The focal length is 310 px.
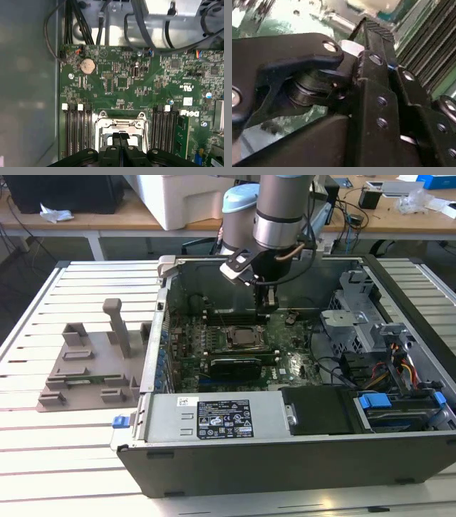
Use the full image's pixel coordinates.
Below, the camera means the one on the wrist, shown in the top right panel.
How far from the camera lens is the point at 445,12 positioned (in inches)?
7.42

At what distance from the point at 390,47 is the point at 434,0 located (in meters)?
0.055

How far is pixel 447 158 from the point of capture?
85 mm

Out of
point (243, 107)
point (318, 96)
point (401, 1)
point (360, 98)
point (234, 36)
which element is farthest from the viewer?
point (234, 36)

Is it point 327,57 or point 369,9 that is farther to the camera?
point 369,9

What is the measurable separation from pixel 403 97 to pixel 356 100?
29 mm

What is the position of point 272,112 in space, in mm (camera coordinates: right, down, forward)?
(-25, 10, 110)

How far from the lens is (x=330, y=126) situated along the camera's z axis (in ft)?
0.284

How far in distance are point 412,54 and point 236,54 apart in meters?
0.141

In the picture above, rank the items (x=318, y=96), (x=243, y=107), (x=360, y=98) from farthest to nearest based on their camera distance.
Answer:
(x=318, y=96) > (x=360, y=98) > (x=243, y=107)

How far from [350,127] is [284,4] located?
0.406ft

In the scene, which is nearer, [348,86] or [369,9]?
[348,86]

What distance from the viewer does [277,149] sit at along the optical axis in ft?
0.237

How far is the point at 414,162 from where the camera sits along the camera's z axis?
9.0 cm

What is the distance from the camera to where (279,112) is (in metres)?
0.111

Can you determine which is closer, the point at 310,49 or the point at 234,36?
the point at 310,49

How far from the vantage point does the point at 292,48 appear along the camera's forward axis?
10.4 cm

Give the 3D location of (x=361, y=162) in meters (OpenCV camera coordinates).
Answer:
(0.004, 0.018, 0.070)

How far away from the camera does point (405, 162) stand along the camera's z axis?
8.8cm

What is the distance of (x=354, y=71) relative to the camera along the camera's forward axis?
12.2 cm

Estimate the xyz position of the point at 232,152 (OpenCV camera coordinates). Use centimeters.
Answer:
(-2.6, 1.6, 7.4)

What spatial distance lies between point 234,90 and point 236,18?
0.370 feet
